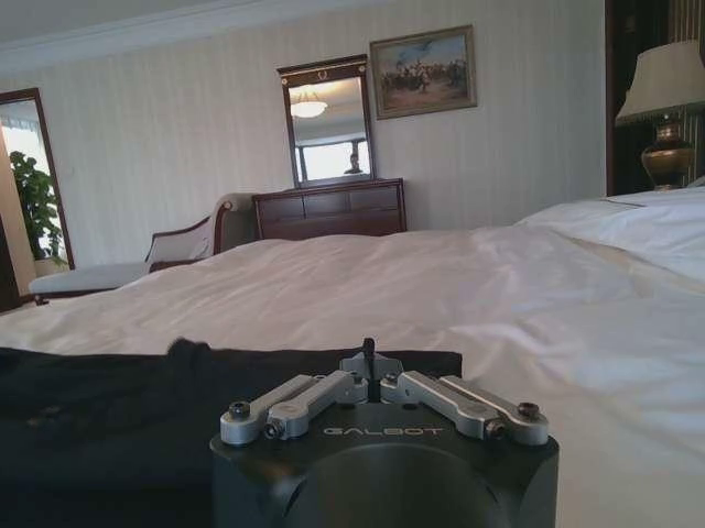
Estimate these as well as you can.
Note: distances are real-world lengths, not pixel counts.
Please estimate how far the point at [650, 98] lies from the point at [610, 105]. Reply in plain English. roughly 1.31 meters
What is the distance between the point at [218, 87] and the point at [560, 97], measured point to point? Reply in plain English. Estimated: 2.80 meters.
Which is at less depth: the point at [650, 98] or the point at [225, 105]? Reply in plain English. Closer: the point at [650, 98]
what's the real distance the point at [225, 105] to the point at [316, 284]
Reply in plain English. Roughly 3.43 meters.
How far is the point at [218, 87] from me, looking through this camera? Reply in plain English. About 3.72 meters from the camera.
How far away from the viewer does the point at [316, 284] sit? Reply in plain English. I'd say 0.80 meters.
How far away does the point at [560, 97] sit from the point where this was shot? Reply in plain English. About 3.31 meters.
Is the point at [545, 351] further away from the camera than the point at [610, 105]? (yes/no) No
